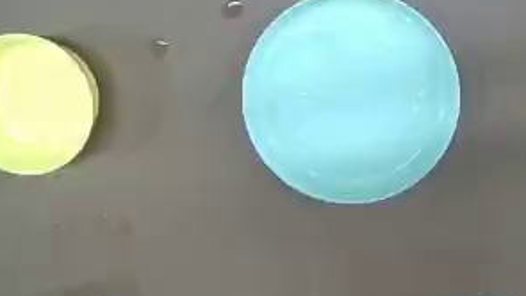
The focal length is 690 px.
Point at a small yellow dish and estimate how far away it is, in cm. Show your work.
Pixel: (24, 93)
Opposite edges: (24, 34), (24, 173)
Size in the image = 173 - 34 = 139 px
True size ≈ 11.8 cm
Depth = focal length · true size / size in the image = 690 · 11.8 / 139 = 58.6 cm
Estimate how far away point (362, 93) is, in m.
0.60
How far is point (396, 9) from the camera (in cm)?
57.6
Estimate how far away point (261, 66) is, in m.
0.59
